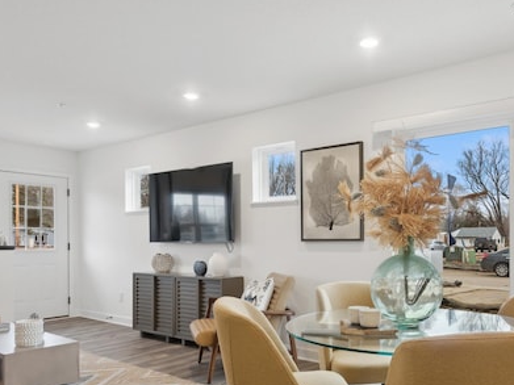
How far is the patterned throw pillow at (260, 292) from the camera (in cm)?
437.7
